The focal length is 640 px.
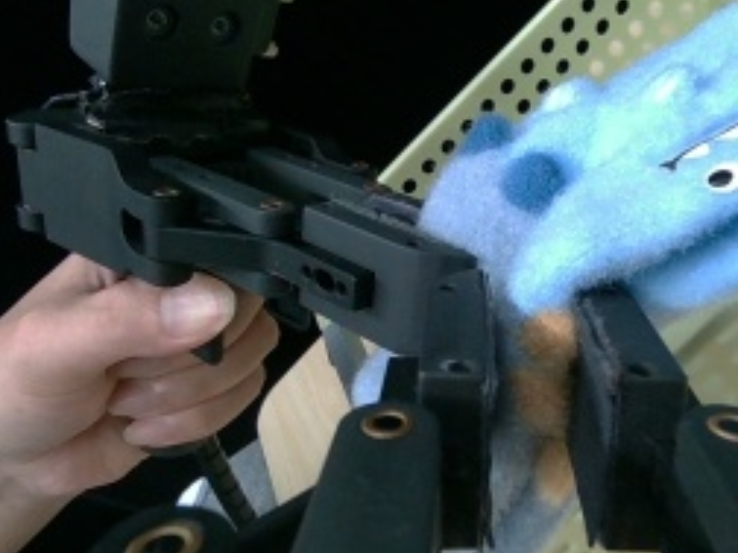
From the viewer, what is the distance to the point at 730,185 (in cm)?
8.0

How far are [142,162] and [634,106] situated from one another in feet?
0.392

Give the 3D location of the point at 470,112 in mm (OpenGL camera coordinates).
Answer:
(54, 87, -332)

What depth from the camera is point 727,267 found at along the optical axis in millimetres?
82

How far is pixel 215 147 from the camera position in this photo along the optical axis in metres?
0.188

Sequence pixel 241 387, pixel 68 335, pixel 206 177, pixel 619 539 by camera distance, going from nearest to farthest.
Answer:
1. pixel 619 539
2. pixel 206 177
3. pixel 68 335
4. pixel 241 387

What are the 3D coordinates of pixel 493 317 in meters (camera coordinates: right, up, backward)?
(0.020, -0.007, -0.100)

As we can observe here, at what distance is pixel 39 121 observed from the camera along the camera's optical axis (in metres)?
0.183

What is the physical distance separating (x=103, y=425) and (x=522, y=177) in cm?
17.5

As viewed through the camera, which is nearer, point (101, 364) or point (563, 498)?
point (563, 498)

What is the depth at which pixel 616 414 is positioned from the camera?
0.070 meters

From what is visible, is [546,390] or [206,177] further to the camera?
[206,177]

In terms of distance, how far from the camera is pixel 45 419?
201 millimetres

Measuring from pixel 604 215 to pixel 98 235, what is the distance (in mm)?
130

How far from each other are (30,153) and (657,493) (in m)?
0.180

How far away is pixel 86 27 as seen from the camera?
186mm

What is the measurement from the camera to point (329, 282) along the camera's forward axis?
0.141m

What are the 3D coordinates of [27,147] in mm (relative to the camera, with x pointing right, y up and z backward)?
(-91, 35, -185)

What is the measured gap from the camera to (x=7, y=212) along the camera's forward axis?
0.858 m

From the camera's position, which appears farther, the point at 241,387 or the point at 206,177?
the point at 241,387

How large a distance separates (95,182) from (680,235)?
0.139 metres

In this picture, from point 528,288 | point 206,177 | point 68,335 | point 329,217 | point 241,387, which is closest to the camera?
point 528,288

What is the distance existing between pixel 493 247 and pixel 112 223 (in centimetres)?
10.0
